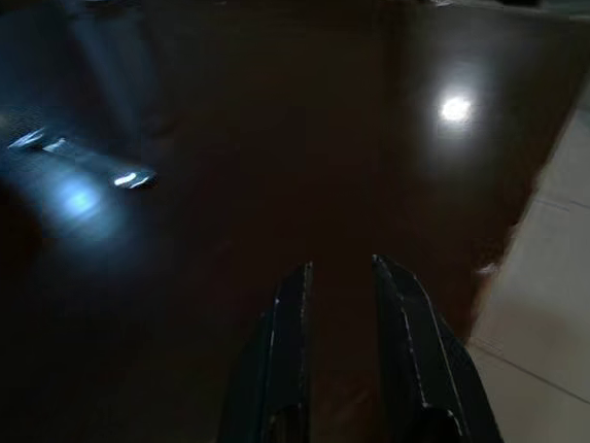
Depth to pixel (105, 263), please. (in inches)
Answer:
9.6 inches
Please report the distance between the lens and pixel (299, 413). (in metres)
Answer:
0.068 metres
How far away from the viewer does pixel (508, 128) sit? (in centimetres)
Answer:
29.1 centimetres
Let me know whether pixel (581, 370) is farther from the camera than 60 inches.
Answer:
no
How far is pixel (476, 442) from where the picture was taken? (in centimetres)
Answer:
6.1 centimetres
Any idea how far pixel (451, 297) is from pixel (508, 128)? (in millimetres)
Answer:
158 millimetres
